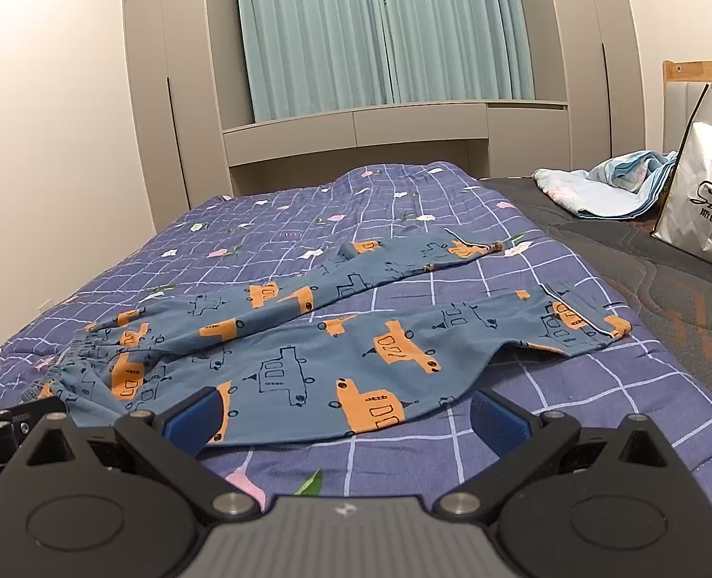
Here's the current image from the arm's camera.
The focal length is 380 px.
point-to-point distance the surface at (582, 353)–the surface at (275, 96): 2301 mm
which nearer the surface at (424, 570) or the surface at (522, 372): The surface at (424, 570)
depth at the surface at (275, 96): 2115 mm
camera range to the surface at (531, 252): 501 mm
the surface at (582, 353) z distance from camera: 292 mm
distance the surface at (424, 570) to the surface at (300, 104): 2418 mm
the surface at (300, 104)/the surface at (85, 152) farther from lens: The surface at (300, 104)
